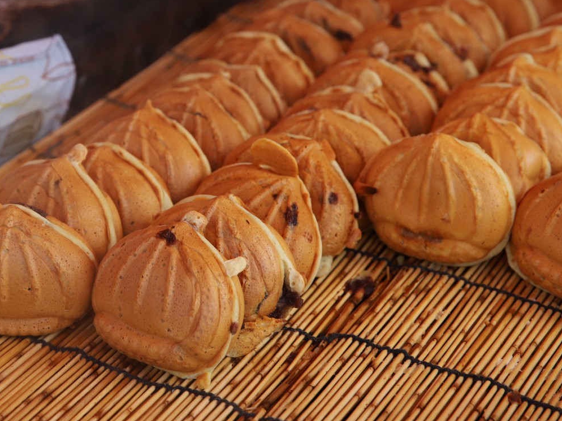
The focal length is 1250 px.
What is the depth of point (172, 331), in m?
0.531
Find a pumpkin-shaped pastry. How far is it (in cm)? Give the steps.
Location: (169, 299)
Opposite edges: (132, 235), (210, 378)
Size in pixels = sqrt((210 - 132)**2 + (378 - 235)**2) = 163 px
True size ~ 7.0 cm
Distance = focal length * true size / size in pixels = 1250 * 7.0 / 163 = 53.7 cm
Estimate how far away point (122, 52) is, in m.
0.778
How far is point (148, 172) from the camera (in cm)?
60.0
